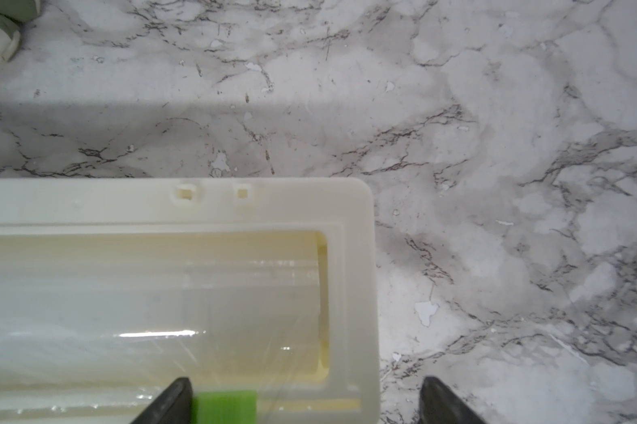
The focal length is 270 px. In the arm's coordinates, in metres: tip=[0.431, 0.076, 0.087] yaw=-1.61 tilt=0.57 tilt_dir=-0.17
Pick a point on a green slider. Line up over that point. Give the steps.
Green slider: pixel (223, 410)
Where the gripper would land: (299, 385)
Gap right in the image ≈ -0.028 m
Gap up in the image ≈ -0.006 m
Image right, in the arm's axes = (cos(yaw), sin(yaw)) = (cos(-1.61), sin(-1.61)) = (-0.039, -0.999)
Image up, in the arm's axes = (-sin(yaw), cos(yaw)) = (0.999, -0.039)
Move = gap right × image right + gap up × image up = -0.028 × (-0.039, -0.999) + (-0.006) × (0.999, -0.039) = (-0.005, 0.028) m
New position = tip + move = (0.431, 0.076) + (-0.005, 0.028) = (0.426, 0.104) m
Distance to move = √((-0.005)² + 0.028²) = 0.028 m
Lined up already (within 0.02 m)? 0.028 ≥ 0.02, so no
